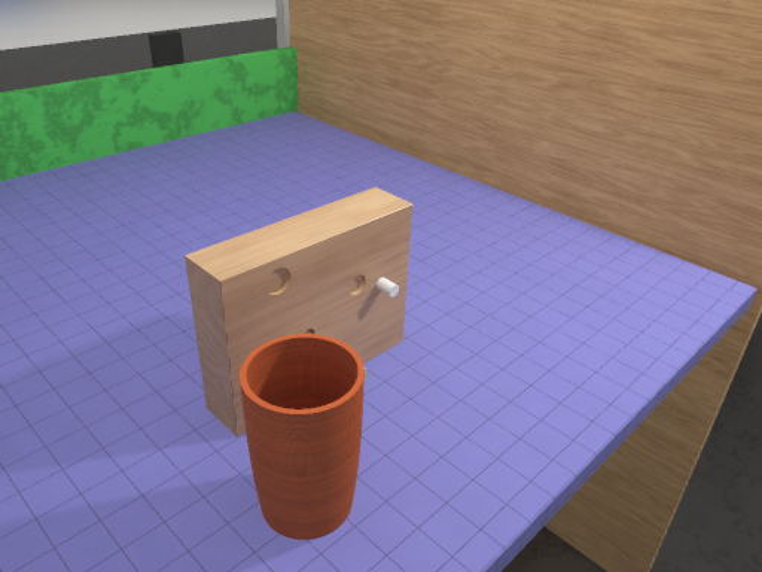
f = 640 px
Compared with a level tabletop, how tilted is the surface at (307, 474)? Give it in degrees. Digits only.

88

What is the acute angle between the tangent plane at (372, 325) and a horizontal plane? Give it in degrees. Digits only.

90

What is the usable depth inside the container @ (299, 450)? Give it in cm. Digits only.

12.3

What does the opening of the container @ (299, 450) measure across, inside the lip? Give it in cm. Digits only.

7.3

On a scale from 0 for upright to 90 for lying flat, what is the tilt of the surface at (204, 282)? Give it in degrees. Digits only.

1

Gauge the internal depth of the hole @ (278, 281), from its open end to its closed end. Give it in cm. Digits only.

0.4

